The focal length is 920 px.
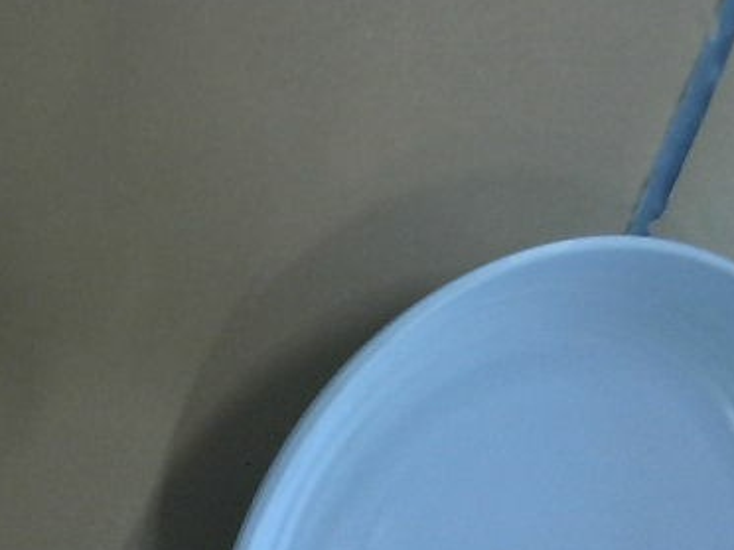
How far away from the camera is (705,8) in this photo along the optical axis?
0.258m

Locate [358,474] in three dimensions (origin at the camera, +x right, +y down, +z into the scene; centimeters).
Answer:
(-0.2, 4.5, 21.2)

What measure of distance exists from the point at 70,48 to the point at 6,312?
0.185 ft

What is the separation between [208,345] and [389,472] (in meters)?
0.053

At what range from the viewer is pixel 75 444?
190 millimetres

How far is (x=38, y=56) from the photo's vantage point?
18.2cm

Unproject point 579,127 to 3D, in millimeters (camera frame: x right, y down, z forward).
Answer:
(54, -38, 240)

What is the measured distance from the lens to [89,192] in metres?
0.187

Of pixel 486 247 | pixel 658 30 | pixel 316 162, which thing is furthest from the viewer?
pixel 658 30

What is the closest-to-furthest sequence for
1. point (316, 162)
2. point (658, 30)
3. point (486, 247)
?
point (316, 162), point (486, 247), point (658, 30)

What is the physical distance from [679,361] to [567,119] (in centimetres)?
7.1

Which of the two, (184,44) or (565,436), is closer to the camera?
(184,44)

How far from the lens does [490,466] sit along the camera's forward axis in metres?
0.231

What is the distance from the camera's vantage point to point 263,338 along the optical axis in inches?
8.17

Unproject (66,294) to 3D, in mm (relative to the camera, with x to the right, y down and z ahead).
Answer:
(-63, 4, 187)

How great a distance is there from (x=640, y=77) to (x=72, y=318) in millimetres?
159

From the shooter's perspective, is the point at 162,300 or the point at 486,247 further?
the point at 486,247

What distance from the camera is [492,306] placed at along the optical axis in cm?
21.3

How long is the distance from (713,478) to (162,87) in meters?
0.182

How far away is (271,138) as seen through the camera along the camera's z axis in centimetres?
20.3

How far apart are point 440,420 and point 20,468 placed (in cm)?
9.7

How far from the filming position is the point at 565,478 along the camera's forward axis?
24.1 cm
